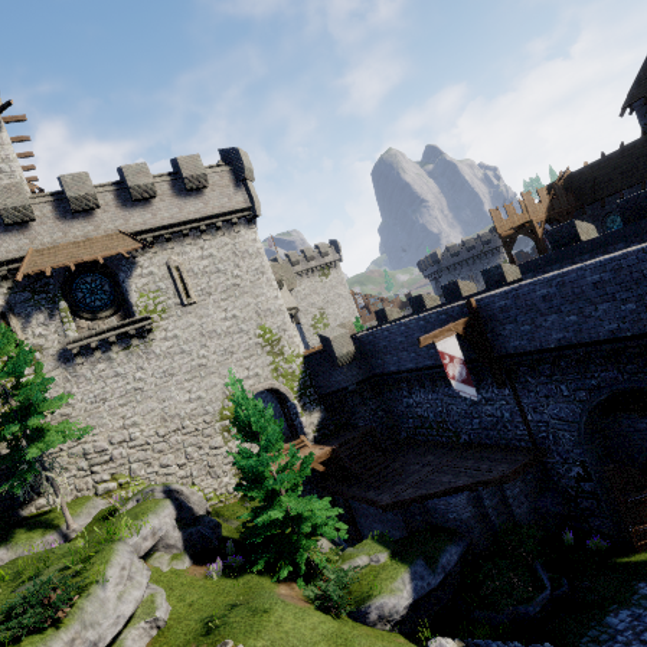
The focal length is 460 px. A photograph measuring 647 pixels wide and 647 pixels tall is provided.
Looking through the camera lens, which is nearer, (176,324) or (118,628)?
(118,628)

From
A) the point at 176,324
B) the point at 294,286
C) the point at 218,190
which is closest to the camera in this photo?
the point at 176,324

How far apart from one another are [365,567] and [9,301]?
19525 millimetres

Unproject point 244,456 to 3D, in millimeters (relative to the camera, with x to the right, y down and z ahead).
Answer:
(-3001, 4980, 16828)

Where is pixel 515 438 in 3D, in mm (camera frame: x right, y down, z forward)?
(8585, 5260, 21124)

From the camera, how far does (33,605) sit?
11.3 metres

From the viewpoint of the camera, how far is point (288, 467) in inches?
675

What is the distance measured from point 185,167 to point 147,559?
64.0 feet

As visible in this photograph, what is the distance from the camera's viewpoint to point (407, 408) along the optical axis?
27068mm

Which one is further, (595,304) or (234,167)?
(234,167)

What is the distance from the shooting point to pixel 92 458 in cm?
2075

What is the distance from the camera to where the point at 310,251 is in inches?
2593

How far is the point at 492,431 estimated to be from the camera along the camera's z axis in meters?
22.1

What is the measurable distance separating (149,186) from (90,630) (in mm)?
20169

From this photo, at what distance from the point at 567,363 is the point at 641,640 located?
8905 millimetres

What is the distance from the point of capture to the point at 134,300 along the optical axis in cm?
2341

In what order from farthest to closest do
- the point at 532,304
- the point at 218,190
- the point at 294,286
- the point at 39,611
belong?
the point at 294,286, the point at 218,190, the point at 532,304, the point at 39,611

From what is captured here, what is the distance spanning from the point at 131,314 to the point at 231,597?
1497cm

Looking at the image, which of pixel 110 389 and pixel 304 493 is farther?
pixel 304 493

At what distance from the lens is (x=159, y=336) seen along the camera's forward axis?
78.2ft

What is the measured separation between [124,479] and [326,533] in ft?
34.2

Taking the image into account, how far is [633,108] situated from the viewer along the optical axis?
39.1 metres

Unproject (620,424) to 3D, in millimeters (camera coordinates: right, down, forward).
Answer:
(11217, 3887, 18054)
